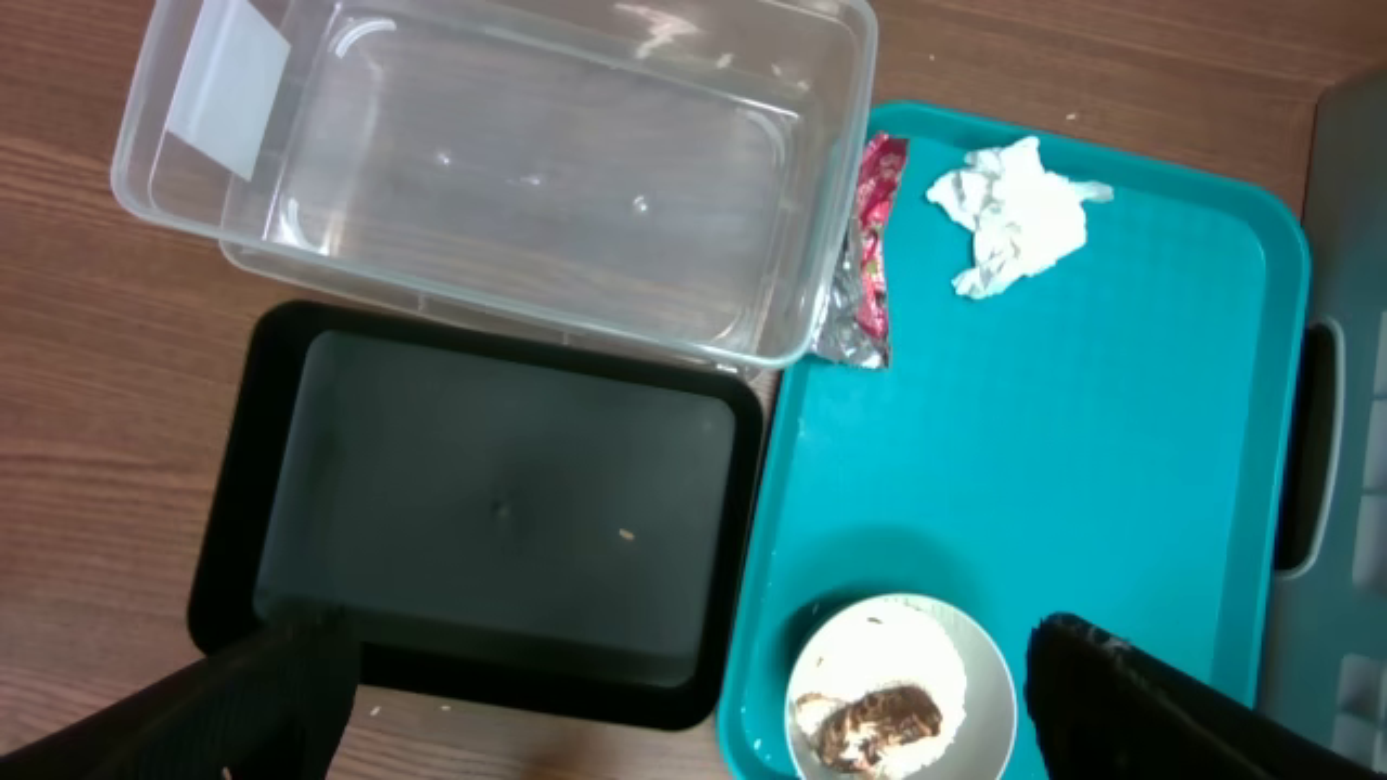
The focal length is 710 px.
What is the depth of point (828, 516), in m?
0.41
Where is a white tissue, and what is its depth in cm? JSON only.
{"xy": [1013, 202], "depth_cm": 40.2}
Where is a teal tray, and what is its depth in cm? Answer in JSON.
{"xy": [1028, 477], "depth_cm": 41.9}
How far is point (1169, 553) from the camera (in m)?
0.42
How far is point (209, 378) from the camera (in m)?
0.39
